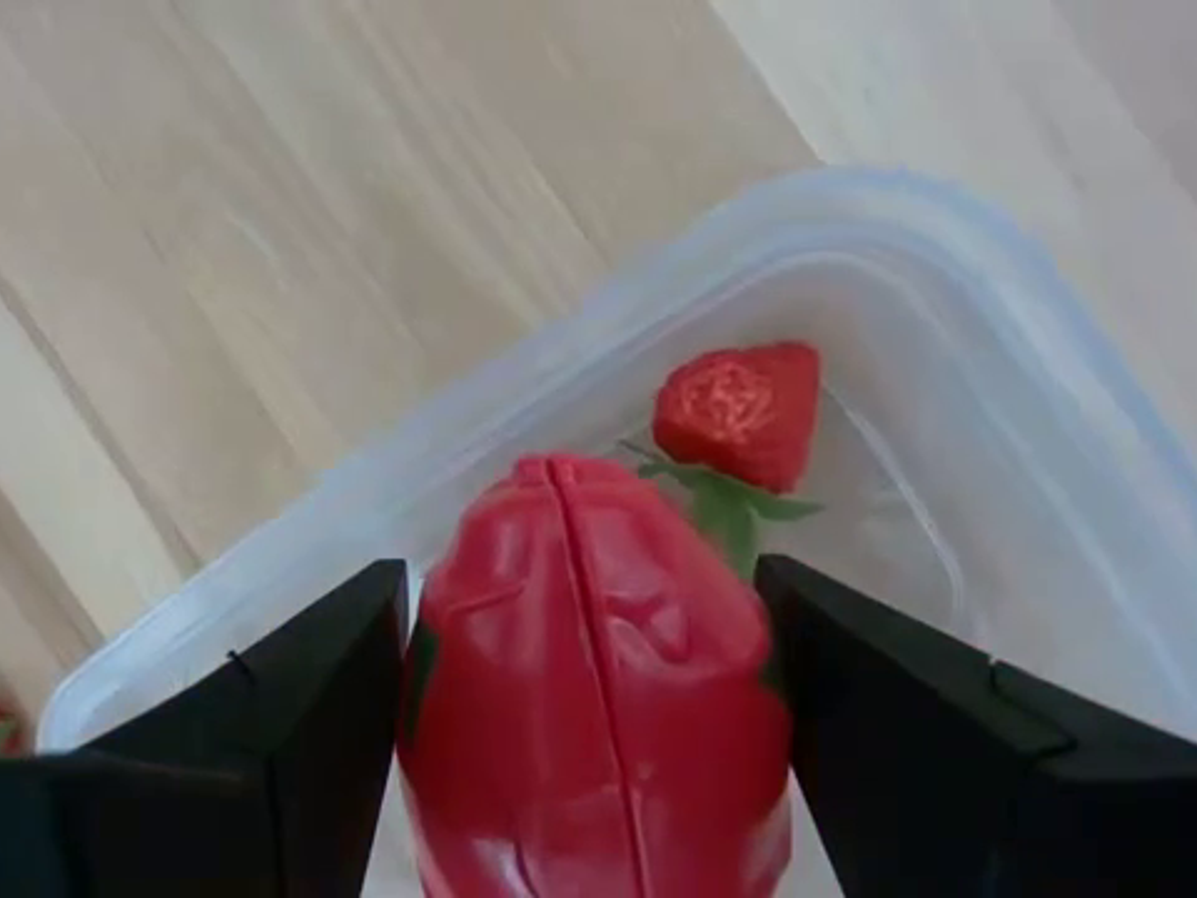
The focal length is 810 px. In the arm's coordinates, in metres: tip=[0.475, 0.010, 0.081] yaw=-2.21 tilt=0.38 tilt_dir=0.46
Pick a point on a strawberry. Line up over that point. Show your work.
Strawberry: pixel (739, 397)
Going straight down, the gripper lands at: (579, 589)
Offset right in the picture ≈ 0.016 m
Offset up in the picture ≈ 0.021 m
Picture right, in the arm's axes = (cos(yaw), sin(yaw)) = (cos(-2.21), sin(-2.21)) = (-0.597, -0.803)
Picture up, in the arm's axes = (-sin(yaw), cos(yaw)) = (0.803, -0.597)
Move = offset right · picture right + offset up · picture up = 0.016 · (-0.597, -0.803) + 0.021 · (0.803, -0.597) = (0.007, -0.025) m
New position = tip + move = (0.475, 0.010) + (0.007, -0.025) = (0.482, -0.015) m
Length of the move = √(0.007² + (-0.025)²) = 0.026 m
Lined up before the move (within 0.02 m)? 0.026 ≥ 0.02, so no
